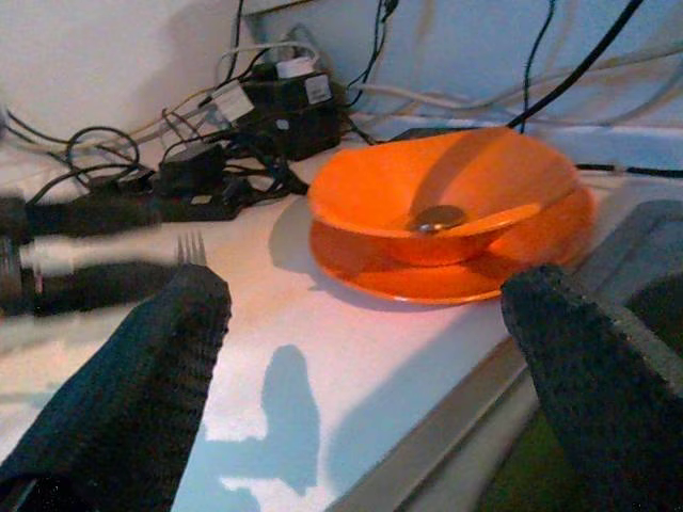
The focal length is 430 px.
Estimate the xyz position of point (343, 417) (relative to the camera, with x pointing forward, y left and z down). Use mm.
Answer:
(220, 0, 82)

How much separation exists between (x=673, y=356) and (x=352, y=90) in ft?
2.041

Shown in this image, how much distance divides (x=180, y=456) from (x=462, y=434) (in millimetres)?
158

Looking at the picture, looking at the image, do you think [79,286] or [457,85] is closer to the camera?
[79,286]

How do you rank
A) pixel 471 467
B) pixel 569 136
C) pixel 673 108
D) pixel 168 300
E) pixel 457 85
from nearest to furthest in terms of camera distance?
pixel 168 300 → pixel 471 467 → pixel 673 108 → pixel 569 136 → pixel 457 85

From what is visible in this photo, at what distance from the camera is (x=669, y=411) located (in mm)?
58

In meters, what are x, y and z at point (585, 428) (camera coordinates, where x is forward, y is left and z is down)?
(0.074, -0.042, 0.029)

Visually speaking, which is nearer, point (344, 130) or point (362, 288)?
point (362, 288)

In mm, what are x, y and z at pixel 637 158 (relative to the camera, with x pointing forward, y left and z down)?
(385, -269, -93)

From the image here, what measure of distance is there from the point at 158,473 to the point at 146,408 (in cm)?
1.2

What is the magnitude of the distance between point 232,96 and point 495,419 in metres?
0.558

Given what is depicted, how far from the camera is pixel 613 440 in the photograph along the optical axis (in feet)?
0.222

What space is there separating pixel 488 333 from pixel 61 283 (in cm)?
23.2

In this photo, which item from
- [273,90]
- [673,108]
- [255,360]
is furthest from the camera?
[273,90]

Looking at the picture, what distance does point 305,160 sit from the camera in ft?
1.996

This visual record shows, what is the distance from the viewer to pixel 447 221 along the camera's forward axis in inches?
13.49

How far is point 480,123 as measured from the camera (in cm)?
48.2

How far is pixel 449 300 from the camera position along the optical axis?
0.843 ft

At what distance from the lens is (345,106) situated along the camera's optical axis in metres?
0.632

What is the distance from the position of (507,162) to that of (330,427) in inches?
9.88

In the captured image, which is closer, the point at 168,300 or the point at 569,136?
the point at 168,300

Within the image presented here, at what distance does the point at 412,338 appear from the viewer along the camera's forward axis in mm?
260

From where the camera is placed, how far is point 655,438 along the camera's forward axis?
0.060 metres
